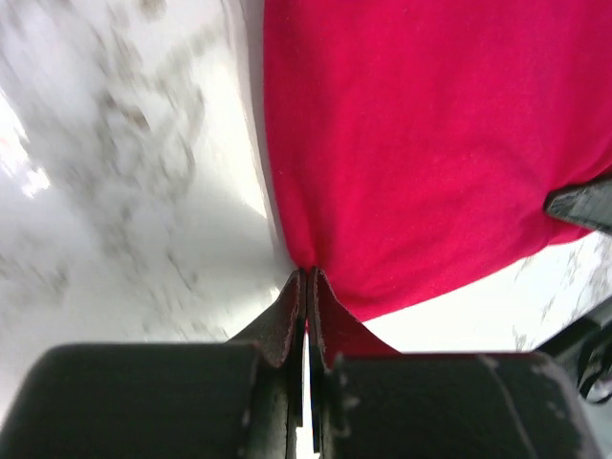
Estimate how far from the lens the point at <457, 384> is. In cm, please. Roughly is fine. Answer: Around 3 centimeters.
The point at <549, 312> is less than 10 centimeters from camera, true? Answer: no
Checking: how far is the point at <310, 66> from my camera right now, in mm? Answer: That's 117 millimeters.
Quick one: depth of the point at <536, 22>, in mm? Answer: Approximately 153 millimeters.
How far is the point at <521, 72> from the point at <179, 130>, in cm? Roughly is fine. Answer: I'd say 14 centimeters.
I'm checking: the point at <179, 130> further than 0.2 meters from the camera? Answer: no
